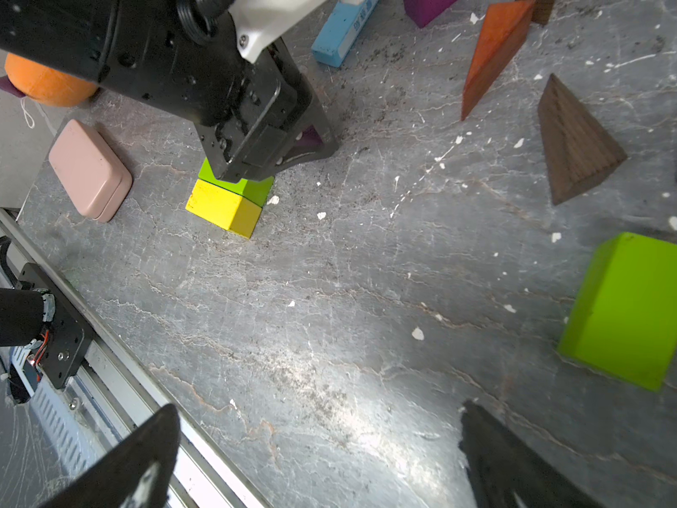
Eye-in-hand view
- To get my fingers lined up with the pink case at <94, 175>, which way and how far do I move sideways?
- 11.0 in to the left
- Please find the distance between the yellow brick at <215, 203> and the gripper's fingertips.
- approx. 7.9 in
- Is the green brick at <644, 274> less than 14 in from the gripper's fingertips? (yes/no)
- yes
- how far do I still have to push forward to be even with the pink case at <94, 175>
- approx. 10.9 in
